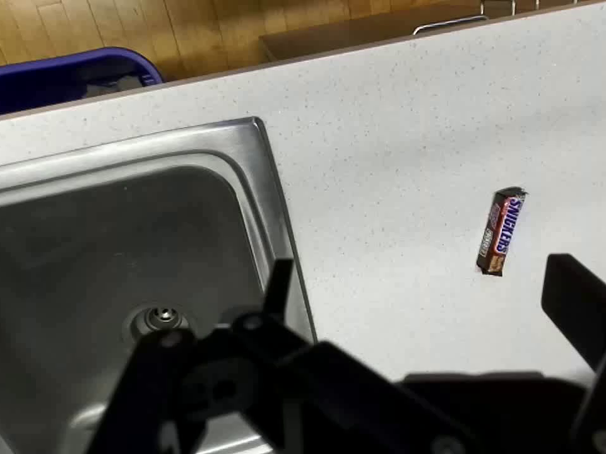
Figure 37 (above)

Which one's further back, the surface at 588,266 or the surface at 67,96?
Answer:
surface at 67,96
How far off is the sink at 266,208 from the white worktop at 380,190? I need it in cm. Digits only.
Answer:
13.3
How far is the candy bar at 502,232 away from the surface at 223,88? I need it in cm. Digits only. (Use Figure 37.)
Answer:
36.5
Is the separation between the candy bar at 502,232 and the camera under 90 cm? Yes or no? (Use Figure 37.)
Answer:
yes
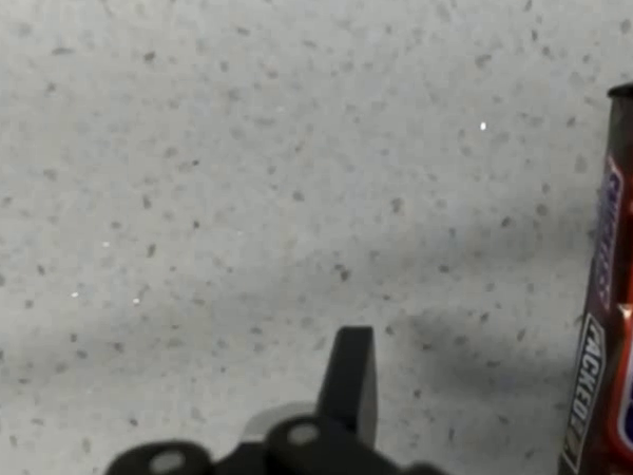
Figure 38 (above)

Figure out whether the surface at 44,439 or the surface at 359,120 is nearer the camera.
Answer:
surface at 359,120
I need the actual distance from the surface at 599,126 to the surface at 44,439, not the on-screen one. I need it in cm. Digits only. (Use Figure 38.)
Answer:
15.5
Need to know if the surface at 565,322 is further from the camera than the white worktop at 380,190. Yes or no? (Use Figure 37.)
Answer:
no
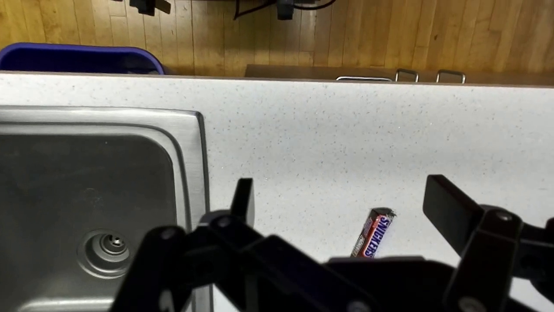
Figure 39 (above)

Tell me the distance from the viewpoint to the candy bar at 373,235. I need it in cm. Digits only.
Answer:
49.2
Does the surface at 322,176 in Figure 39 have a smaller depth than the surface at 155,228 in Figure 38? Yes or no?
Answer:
no
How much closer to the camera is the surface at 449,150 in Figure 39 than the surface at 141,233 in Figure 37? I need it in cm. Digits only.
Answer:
16.8
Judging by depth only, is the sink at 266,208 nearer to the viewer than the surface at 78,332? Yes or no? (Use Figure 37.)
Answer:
yes
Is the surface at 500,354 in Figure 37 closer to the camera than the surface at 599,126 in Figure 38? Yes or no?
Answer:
no
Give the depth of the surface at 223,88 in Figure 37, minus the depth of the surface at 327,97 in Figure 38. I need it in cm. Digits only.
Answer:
28.5
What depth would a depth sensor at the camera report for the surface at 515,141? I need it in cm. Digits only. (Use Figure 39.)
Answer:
48.1
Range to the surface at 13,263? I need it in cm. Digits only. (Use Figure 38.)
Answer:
19.3
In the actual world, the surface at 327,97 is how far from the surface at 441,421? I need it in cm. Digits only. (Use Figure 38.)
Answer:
8.2
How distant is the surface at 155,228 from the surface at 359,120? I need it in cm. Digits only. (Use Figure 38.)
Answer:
5.3
